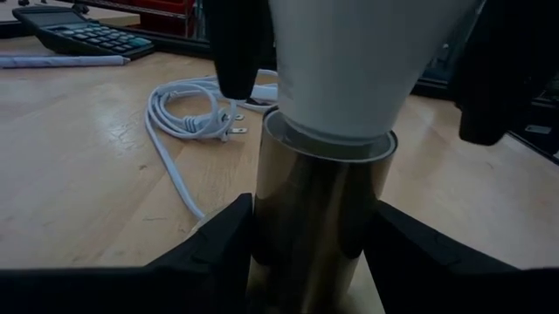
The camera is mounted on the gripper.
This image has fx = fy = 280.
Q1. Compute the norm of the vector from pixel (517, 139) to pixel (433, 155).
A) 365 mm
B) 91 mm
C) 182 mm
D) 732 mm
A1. C

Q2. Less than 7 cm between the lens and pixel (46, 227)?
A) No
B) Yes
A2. A

